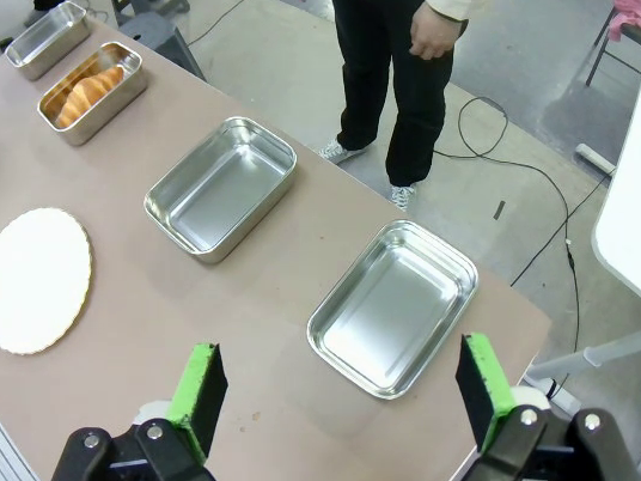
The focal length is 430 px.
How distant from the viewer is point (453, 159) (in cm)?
164.0

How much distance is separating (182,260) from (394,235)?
27.0 centimetres

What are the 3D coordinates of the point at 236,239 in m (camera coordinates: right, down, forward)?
(-0.104, -0.001, 0.526)

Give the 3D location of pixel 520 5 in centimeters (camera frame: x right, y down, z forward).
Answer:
(116.5, -135.6, 206.0)

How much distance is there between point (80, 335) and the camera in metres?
0.502

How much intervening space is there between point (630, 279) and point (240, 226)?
1.805ft

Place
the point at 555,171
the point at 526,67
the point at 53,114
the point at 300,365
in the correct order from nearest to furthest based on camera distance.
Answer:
the point at 300,365
the point at 53,114
the point at 555,171
the point at 526,67

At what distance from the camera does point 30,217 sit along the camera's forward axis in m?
0.562

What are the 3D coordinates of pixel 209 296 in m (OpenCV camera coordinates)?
(-0.137, 0.069, 0.521)

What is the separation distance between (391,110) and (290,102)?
440 millimetres

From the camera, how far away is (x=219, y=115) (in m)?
0.635

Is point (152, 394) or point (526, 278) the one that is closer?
point (152, 394)

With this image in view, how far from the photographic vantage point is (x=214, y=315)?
511 mm

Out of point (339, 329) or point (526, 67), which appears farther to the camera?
point (526, 67)

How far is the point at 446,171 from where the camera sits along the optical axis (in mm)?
1619

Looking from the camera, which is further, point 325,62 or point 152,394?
point 325,62

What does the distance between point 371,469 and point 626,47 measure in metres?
2.711

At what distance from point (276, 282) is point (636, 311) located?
1.526 meters

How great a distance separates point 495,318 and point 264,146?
37.4 centimetres

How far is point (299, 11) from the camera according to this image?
2.063 metres

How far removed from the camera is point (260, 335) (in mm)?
499

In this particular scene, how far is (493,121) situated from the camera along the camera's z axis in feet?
5.619

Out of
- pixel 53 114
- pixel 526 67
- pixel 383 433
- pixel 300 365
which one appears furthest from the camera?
pixel 526 67
